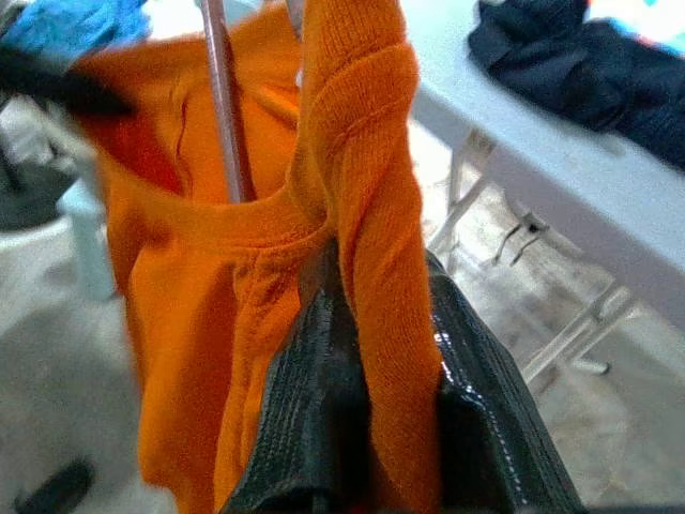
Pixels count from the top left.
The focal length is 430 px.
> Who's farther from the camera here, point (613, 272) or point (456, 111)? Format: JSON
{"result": "point (456, 111)"}
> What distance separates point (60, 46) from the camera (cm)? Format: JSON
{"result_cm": 65.7}
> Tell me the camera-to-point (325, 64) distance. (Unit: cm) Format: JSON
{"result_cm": 6.1}
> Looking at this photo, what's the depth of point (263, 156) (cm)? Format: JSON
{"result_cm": 11.8}
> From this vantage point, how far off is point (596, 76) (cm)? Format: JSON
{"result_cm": 43.4}
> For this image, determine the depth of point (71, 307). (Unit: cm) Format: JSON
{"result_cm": 103.7}
